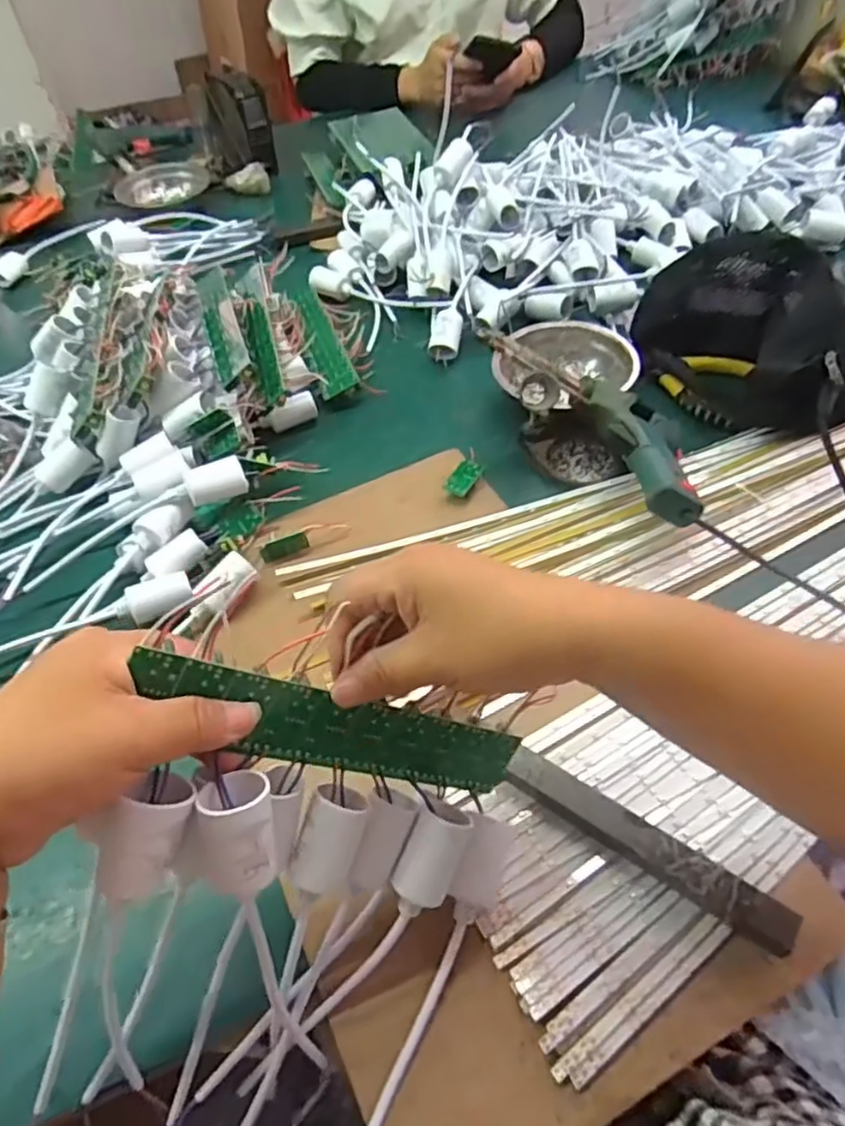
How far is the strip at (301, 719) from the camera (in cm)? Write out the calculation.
Endpoints: (130, 678), (507, 771)
Real size ≈ 18.1 cm
Size in pixels = √((507 - 130)² + (771 - 678)²) = 388 px
Focal length ≈ 670 px
Distance = focal length · real size / size in pixels = 670 · 18.1 / 388 = 31.3 cm
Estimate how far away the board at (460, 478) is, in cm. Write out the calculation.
Endpoints: (477, 462), (449, 498)
Real size ≈ 3.8 cm
Size in pixels = √((477 - 449)² + (498 - 462)²) = 46 px
Distance = focal length · real size / size in pixels = 670 · 3.8 / 46 = 55.3 cm
